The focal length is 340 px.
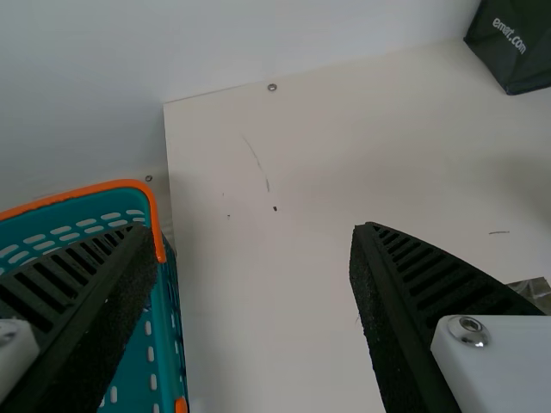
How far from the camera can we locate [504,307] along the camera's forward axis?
7.8 cm

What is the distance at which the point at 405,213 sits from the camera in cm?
39.8

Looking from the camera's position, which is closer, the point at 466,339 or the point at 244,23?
the point at 466,339

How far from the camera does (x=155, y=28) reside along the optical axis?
412 mm

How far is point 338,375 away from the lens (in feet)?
1.07

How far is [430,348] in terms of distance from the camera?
6.9cm

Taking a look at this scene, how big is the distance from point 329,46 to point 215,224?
309 millimetres

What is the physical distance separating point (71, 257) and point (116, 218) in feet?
1.25

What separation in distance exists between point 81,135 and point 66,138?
0.076 feet

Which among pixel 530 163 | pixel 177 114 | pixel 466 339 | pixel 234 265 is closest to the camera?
pixel 466 339

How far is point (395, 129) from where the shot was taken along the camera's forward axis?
45.5cm

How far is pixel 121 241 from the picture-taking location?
0.11m

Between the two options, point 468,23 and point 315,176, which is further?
point 468,23

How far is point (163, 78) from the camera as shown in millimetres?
475

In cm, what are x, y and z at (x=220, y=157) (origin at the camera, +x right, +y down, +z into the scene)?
(-7.4, -6.0, 45.9)

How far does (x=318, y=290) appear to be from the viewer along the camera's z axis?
1.197ft

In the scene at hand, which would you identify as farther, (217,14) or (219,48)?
(219,48)

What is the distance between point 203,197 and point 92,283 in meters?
0.35

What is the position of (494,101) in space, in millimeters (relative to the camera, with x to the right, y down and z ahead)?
(305, -138, 462)

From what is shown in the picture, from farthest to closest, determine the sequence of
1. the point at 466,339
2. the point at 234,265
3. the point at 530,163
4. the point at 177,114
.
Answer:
the point at 177,114 > the point at 530,163 > the point at 234,265 > the point at 466,339

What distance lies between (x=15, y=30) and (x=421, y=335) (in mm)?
501

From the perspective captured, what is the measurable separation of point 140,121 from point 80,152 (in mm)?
122

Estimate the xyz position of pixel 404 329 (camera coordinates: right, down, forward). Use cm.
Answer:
(2.9, 2.9, 7.5)
